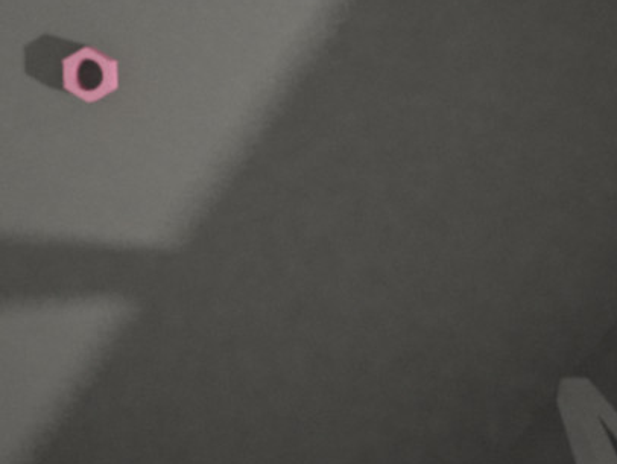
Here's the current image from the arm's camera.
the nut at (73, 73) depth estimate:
159 millimeters.
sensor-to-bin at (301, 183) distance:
167 millimeters.
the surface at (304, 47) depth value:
160 millimeters.
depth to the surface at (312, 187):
167 millimeters.
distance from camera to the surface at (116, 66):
161 millimeters.
